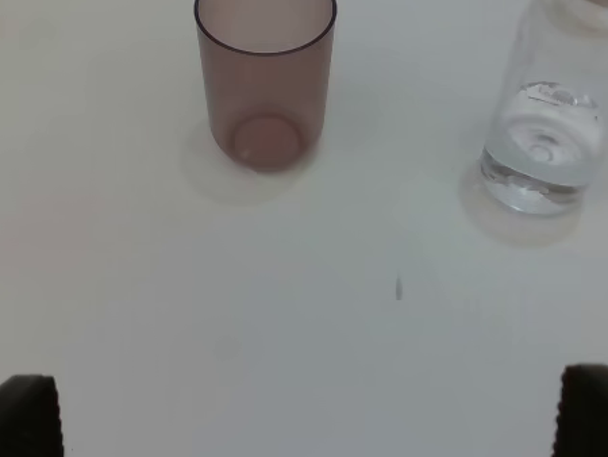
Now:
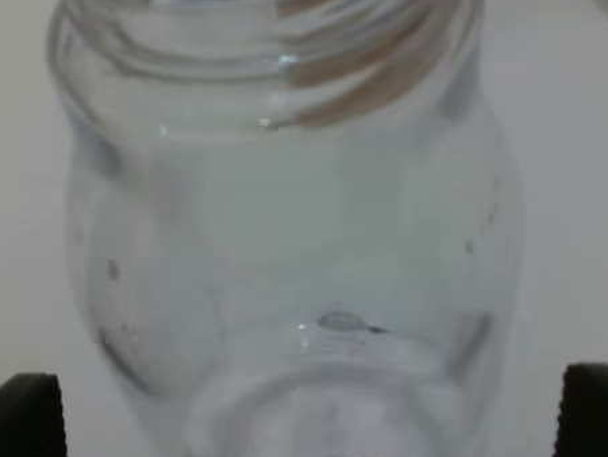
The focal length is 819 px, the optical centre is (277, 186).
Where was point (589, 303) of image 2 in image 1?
out of view
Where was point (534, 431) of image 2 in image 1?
out of view
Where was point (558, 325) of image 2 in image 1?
out of view
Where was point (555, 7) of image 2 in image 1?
out of view
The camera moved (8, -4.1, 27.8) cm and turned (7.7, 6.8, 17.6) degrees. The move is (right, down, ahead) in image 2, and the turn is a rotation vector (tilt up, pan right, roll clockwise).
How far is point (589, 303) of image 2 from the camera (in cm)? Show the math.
Match in image 1: out of view, so can't triangulate
Depth ~ 21.2 cm
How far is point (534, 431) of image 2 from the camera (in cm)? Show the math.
Match in image 1: out of view, so can't triangulate
Depth ~ 18.9 cm
